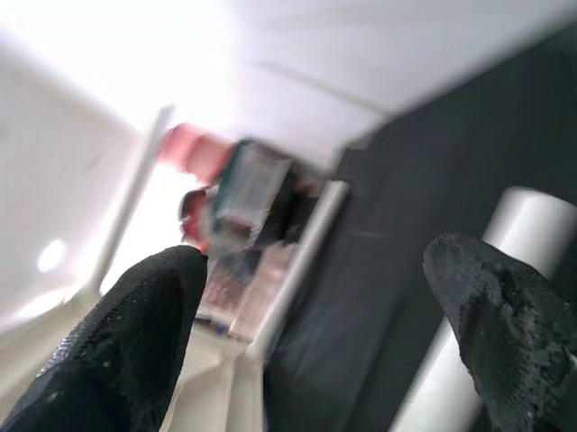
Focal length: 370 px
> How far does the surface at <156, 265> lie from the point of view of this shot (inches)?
3.2 in.
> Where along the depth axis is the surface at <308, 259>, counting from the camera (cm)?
84.0 cm.
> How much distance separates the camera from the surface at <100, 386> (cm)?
6.0 cm.
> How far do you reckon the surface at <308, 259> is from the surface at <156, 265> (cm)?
76.9 cm.
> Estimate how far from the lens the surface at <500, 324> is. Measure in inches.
2.8 in.
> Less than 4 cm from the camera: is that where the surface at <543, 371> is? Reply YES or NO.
NO.
